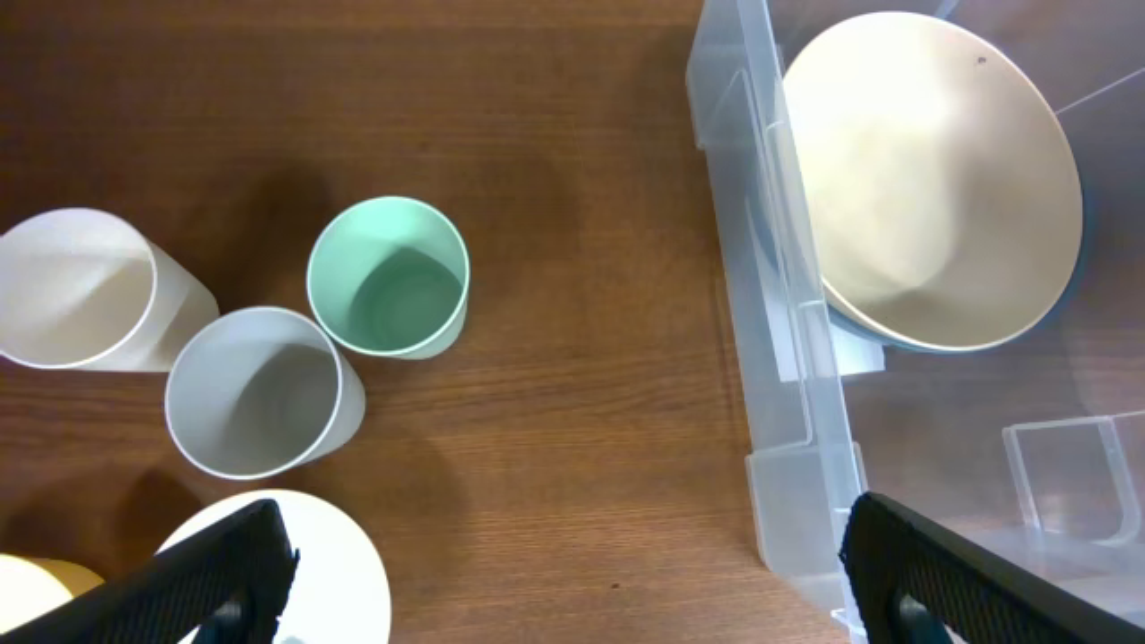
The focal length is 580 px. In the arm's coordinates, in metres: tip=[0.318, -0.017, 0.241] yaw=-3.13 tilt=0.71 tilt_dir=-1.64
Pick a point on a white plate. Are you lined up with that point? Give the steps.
White plate: at (335, 614)
Going straight down, the gripper lands at: (542, 487)
Gap right in the picture ≈ -0.109 m
Gap up in the picture ≈ -0.066 m
Picture right, in the arm's axes = (cos(yaw), sin(yaw)) = (cos(-3.13), sin(-3.13)) = (-1.000, -0.012)
Picture up, in the arm's axes = (-sin(yaw), cos(yaw)) = (0.012, -1.000)
Move = gap right × picture right + gap up × picture up = -0.109 × (-1.000, -0.012) + (-0.066) × (0.012, -1.000) = (0.108, 0.067) m
Goal = tip + move = (0.318, -0.017) + (0.108, 0.067) = (0.426, 0.050) m
Distance to move = √(0.108² + 0.067²) = 0.127 m
Lined up (within 0.02 m)? 0.127 ≥ 0.02, so no
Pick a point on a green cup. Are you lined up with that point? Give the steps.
Green cup: at (387, 271)
Going straight down, the gripper lands at: (542, 487)
Gap right in the picture ≈ -0.095 m
Gap up in the picture ≈ 0.124 m
Picture right, in the arm's axes = (cos(yaw), sin(yaw)) = (cos(-3.13), sin(-3.13)) = (-1.000, -0.012)
Picture up, in the arm's axes = (-sin(yaw), cos(yaw)) = (0.012, -1.000)
Move = gap right × picture right + gap up × picture up = -0.095 × (-1.000, -0.012) + 0.124 × (0.012, -1.000) = (0.096, -0.123) m
Goal = tip + move = (0.318, -0.017) + (0.096, -0.123) = (0.414, -0.140) m
Distance to move = √(0.096² + (-0.123)²) = 0.156 m
Lined up (within 0.02 m)? 0.156 ≥ 0.02, so no
